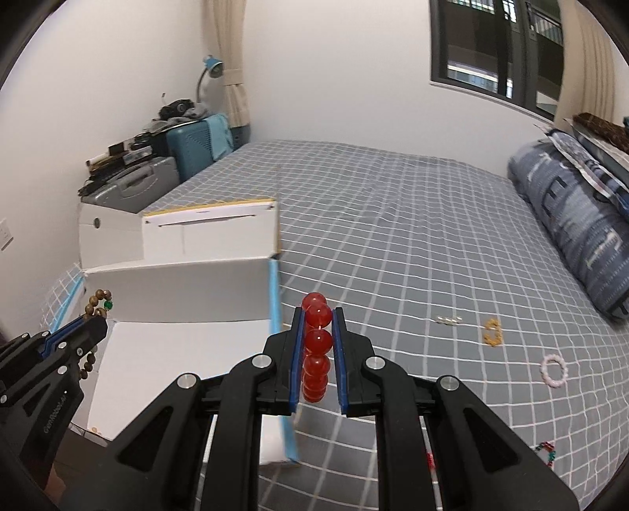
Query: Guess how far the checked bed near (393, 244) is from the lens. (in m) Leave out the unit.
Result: 0.552
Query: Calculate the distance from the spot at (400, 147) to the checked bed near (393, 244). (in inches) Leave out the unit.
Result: 28.8
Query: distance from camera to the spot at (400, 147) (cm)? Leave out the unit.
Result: 104.6
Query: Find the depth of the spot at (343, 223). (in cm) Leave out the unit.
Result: 63.3
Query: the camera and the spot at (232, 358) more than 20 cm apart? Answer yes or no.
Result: Yes.
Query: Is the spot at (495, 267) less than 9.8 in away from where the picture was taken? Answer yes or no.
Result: No.
